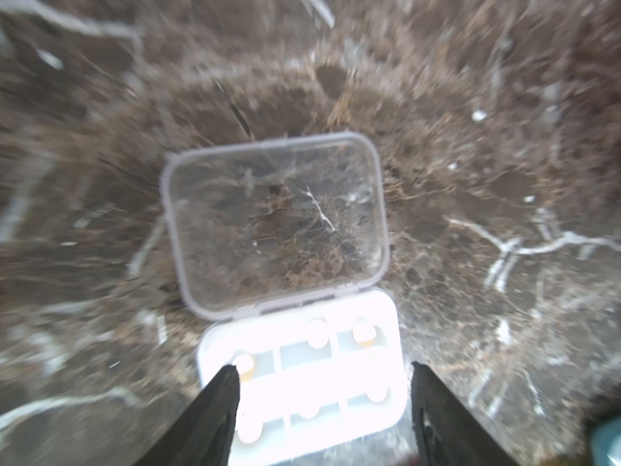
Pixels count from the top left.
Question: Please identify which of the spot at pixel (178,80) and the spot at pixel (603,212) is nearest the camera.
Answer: The spot at pixel (178,80)

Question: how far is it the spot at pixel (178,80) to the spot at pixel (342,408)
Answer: 17.4 centimeters

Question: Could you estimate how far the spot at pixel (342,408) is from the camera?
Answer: 14.1 centimeters

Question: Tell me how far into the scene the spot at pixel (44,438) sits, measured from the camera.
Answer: 12.5 centimeters

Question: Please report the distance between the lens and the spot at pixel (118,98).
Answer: 12.0 centimeters

